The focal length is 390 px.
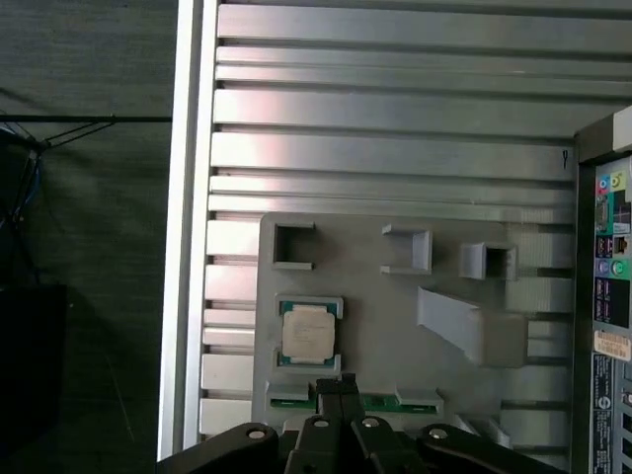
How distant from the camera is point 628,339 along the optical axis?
29.4cm

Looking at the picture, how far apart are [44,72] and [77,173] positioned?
13.79 inches

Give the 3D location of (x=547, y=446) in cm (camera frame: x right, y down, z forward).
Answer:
(20.9, 18.4, 34.7)

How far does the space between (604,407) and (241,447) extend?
363 millimetres

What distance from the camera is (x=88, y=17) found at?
1250 mm

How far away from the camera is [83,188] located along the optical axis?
121.8cm

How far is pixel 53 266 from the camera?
1205 mm

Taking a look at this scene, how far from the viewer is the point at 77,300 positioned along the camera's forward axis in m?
1.20

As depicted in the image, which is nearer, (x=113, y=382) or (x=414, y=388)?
(x=414, y=388)

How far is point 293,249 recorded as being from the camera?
1.133 ft

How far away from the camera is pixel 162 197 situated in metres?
1.22

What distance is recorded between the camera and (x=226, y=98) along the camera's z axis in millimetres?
356

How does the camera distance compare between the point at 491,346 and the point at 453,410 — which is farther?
the point at 453,410

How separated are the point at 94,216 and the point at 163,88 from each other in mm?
459

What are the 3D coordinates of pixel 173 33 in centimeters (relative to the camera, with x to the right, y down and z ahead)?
(-45.0, -66.5, 124.2)

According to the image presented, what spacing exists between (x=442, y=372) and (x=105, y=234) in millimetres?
1164

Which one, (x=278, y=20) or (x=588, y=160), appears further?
(x=278, y=20)

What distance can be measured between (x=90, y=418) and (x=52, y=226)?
23.70 inches

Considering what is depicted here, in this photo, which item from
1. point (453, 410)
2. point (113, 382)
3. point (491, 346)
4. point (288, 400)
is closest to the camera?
point (491, 346)

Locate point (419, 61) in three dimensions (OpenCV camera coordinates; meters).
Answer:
(0.096, -0.164, 0.357)

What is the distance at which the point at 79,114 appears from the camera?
4.055 ft

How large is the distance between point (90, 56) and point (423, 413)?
4.692 feet

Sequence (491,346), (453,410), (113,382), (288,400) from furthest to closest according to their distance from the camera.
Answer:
(113,382) → (453,410) → (288,400) → (491,346)
